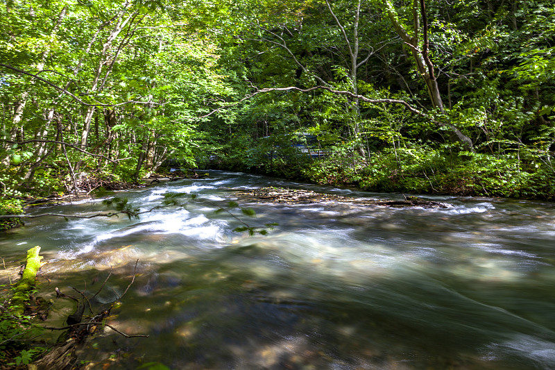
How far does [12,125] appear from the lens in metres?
6.93

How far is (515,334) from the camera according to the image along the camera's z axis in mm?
2098

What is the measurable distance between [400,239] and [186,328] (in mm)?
3617

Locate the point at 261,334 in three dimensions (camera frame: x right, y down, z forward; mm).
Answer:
(-125, 1146, 2129)

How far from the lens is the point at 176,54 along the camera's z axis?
36.2ft

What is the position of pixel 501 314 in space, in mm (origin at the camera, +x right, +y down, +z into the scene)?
(1949, 1127, 2406)

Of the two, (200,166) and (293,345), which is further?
(200,166)

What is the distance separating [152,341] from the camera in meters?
2.00

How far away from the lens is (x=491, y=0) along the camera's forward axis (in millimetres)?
12594

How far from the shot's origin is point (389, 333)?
2113mm

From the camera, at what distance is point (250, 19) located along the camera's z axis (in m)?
12.4

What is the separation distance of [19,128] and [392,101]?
36.4 ft

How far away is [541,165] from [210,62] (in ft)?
41.6

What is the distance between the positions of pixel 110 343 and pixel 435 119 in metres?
8.81

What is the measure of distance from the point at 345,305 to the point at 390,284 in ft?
2.54

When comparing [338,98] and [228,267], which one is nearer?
[228,267]

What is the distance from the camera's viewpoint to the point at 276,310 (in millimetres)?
2449

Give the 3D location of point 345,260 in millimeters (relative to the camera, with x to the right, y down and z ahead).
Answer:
(916, 1024, 3752)

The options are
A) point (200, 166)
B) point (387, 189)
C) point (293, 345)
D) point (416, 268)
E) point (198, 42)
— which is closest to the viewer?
point (293, 345)

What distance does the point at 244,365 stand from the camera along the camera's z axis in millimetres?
1797

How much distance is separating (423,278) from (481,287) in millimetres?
538

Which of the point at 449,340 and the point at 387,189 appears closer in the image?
the point at 449,340

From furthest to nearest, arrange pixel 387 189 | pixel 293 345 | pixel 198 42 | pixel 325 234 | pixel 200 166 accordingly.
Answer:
pixel 200 166 > pixel 198 42 > pixel 387 189 > pixel 325 234 > pixel 293 345
